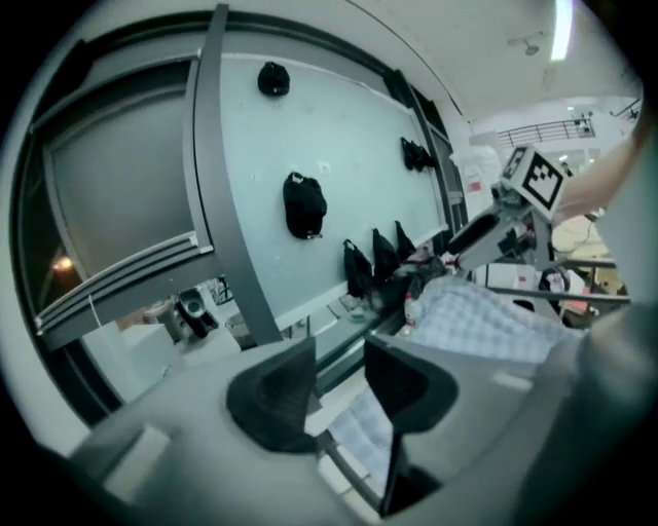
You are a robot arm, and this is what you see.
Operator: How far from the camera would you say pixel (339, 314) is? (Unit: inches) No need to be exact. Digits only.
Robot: 30
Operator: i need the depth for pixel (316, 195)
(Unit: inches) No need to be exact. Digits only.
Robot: 18
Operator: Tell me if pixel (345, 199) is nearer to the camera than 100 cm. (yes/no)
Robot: yes
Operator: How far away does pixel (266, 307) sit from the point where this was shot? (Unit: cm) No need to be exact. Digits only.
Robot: 40
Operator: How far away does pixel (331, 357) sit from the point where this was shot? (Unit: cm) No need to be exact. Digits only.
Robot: 71
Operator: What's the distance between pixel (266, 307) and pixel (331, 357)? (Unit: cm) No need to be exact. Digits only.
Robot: 50
